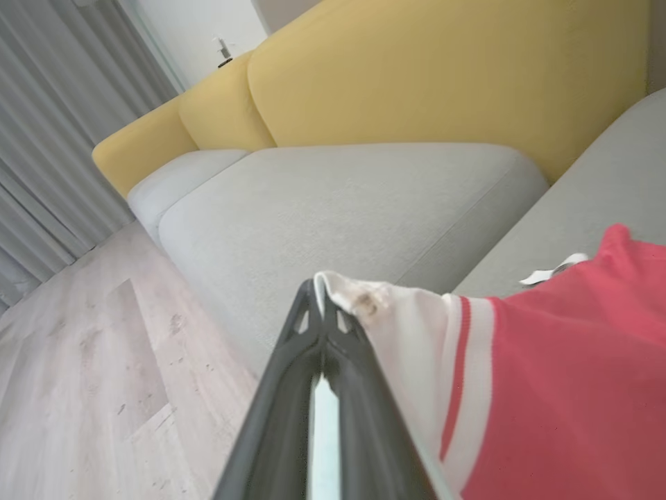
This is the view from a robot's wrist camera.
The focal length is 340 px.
The distance from the camera to the spot at (41, 175) is 255.0 cm.
The range from the camera to the spot at (615, 448) is 17.4 cm.
The distance separating the spot at (542, 221) and the spot at (615, 448) is roughly 27.1 cm.
From the lens, the spot at (3, 128) is about 236.0 cm away.
Looking at the spot at (456, 203) and the spot at (486, 454), what sits nearer the lens is the spot at (486, 454).
Between the spot at (542, 221) and the spot at (463, 224), the one closer to the camera is the spot at (542, 221).
